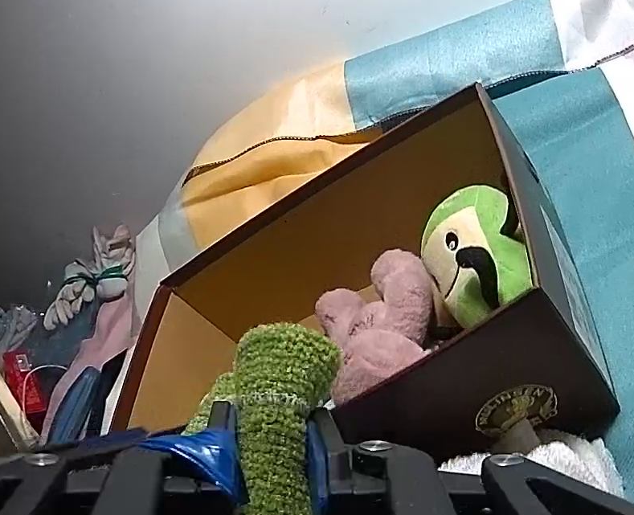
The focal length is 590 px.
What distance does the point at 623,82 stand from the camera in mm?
436

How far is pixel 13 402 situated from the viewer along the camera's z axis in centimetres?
82.4

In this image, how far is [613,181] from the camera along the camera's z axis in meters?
0.393

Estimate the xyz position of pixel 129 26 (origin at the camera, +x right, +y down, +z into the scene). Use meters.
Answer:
(-0.225, -0.286, 0.673)

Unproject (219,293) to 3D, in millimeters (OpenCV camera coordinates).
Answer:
(-87, 32, 533)

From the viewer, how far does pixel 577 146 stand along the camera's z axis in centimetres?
43.5

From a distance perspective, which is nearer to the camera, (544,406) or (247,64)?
(544,406)

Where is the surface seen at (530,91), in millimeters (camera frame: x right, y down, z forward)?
(196, -151, 509)

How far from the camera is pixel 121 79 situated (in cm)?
73.6

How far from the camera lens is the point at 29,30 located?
0.698 meters

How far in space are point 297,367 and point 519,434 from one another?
19.3cm

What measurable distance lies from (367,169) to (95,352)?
570 millimetres

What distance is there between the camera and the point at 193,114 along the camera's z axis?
75.4 centimetres

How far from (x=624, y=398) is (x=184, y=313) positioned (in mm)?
377

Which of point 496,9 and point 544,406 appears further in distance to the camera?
point 496,9

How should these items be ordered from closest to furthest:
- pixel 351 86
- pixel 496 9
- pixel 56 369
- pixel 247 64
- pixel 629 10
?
1. pixel 629 10
2. pixel 496 9
3. pixel 351 86
4. pixel 247 64
5. pixel 56 369

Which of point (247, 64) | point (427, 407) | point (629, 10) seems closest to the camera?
point (427, 407)

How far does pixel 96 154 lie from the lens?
839 millimetres

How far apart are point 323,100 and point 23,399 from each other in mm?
637

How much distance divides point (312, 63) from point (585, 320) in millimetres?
467

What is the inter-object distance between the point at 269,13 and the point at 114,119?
289 millimetres

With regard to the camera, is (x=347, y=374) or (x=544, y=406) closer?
(x=544, y=406)

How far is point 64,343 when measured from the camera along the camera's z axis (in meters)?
0.916
